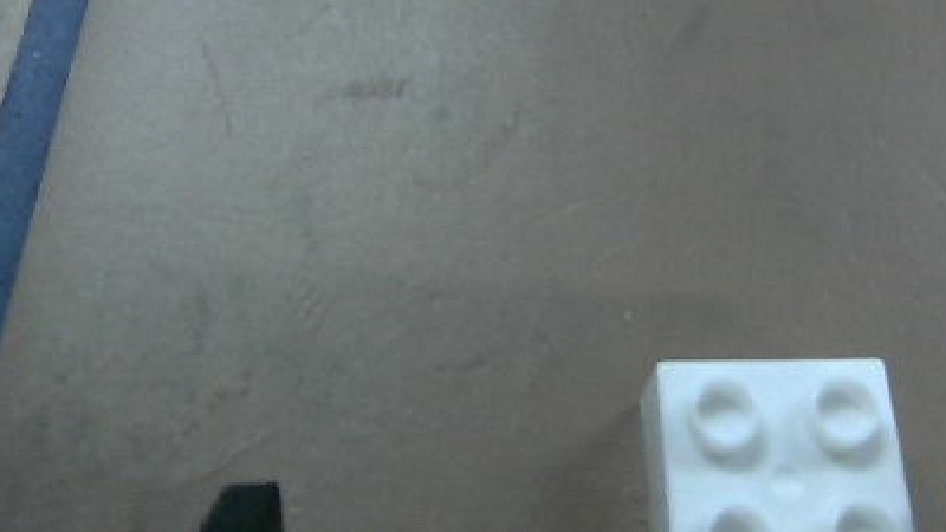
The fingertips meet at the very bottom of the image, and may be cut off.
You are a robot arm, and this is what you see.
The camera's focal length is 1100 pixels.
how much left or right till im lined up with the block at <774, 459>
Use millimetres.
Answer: About 21 mm to the right.
